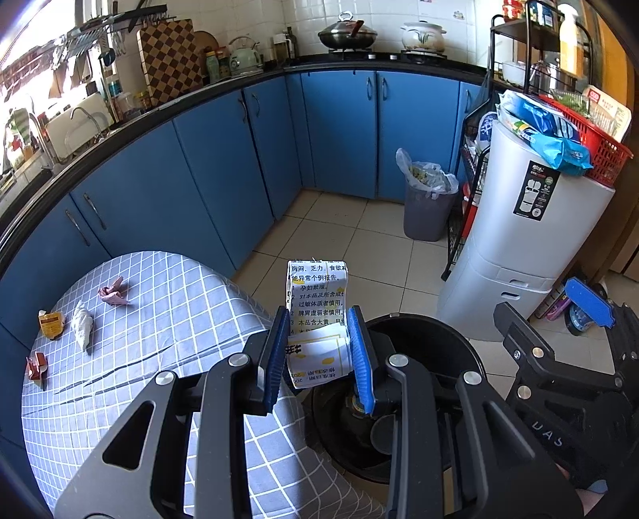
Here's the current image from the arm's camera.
**Question:** Is the grey lined waste bin at (425,204) more remote from the camera than the checked tablecloth at (168,304)?
**Answer:** Yep.

**Question:** Where along the depth axis is the blue cabinets at (224,168), counting from the camera? Round it.
**Answer:** About 33 in.

**Question:** Which lies at the greater depth: the white printed carton at (318,286) or the pink paper wad at (113,294)?
**Answer:** The pink paper wad.

**Question:** For this image, determine the depth of the black bin at (423,325). Round it.
**Answer:** About 12 in.

**Question:** Between the checked tablecloth at (168,304) and the grey lined waste bin at (425,204), what's the distance? Round it.
**Answer:** About 40 in.

**Question:** If I'm looking through this camera, how far away is pixel (372,149)? Round it.
**Answer:** About 45 in.

**Question:** Range to pixel (408,253)? Round it.
**Answer:** About 44 in.

